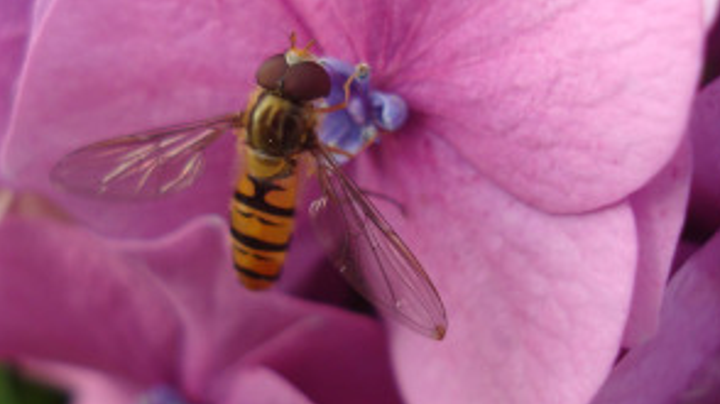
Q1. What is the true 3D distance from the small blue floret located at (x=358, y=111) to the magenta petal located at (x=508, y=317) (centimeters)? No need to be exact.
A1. That's roughly 1 centimeter.

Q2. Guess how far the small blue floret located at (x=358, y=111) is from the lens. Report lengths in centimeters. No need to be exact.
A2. Roughly 9 centimeters.

